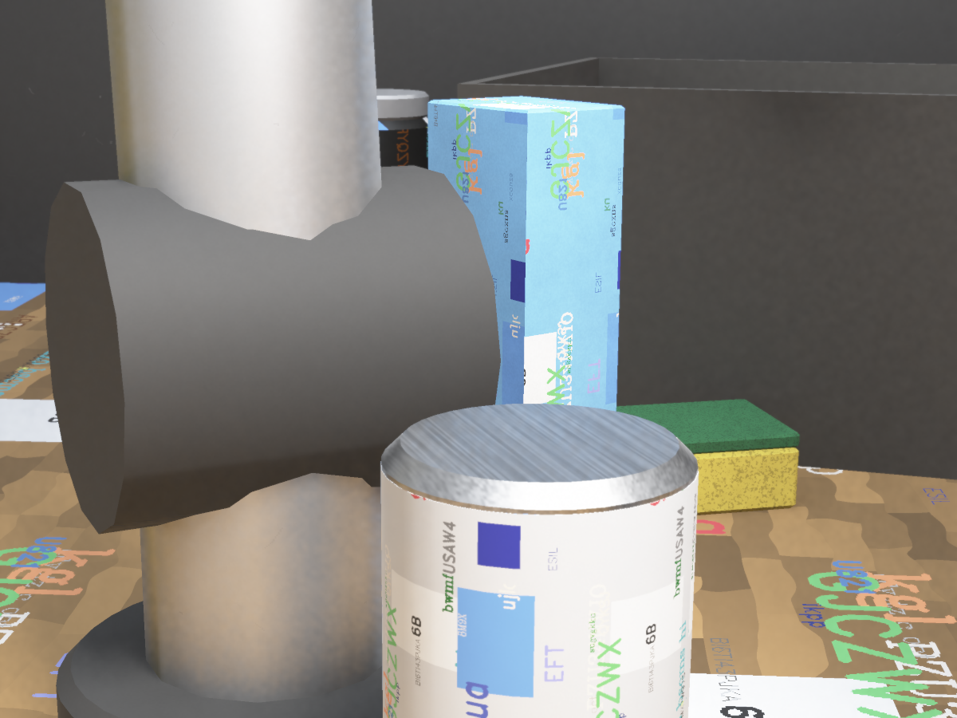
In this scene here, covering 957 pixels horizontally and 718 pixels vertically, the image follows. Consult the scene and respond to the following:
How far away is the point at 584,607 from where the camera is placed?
0.298m

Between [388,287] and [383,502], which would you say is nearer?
[383,502]

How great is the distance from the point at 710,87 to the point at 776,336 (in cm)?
31.6

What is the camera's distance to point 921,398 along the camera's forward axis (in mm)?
693

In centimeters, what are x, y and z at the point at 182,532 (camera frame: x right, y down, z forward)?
(-7.5, 4.4, 39.3)

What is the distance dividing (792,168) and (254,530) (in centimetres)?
37.8

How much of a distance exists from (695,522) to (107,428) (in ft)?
0.472

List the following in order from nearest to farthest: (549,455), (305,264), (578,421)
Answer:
(549,455) < (578,421) < (305,264)

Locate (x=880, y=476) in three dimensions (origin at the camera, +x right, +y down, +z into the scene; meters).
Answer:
(0.182, 0.053, 0.700)

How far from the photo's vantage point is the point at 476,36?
122.1 cm

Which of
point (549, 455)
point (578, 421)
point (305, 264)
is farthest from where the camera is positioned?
point (305, 264)

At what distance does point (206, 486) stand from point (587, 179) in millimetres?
165

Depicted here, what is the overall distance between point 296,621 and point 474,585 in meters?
0.109

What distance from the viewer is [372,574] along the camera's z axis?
16.10 inches

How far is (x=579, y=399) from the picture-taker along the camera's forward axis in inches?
19.33

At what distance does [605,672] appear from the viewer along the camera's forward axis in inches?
11.90

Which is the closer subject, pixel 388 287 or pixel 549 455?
pixel 549 455

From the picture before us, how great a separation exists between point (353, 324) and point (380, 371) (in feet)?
0.044

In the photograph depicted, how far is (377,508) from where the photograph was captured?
0.408 metres

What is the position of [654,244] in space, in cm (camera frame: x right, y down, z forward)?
(8.0, -5.2, 71.0)

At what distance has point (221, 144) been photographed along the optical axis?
37.1cm

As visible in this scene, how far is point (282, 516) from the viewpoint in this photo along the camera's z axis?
1.272 ft

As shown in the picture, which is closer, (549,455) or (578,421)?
(549,455)
